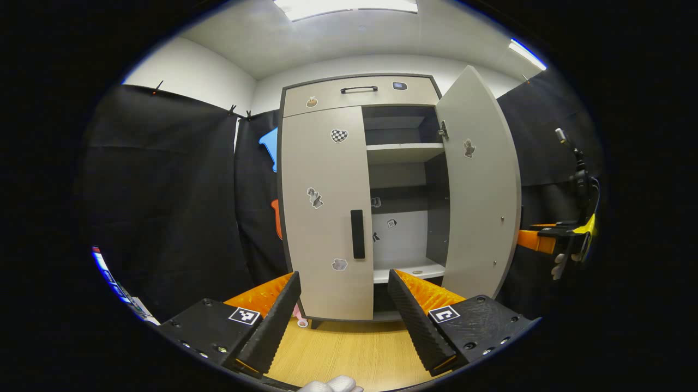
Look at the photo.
The estimated distance from the black bar handle at (357, 234) to the grey shoe cabinet at (354, 95) is 44.8 cm.
The black bar handle at (357, 234) appears at a camera distance of 41.6 cm.
Looking through the camera, the spot at pixel (464, 101) is about 24.3 cm away.
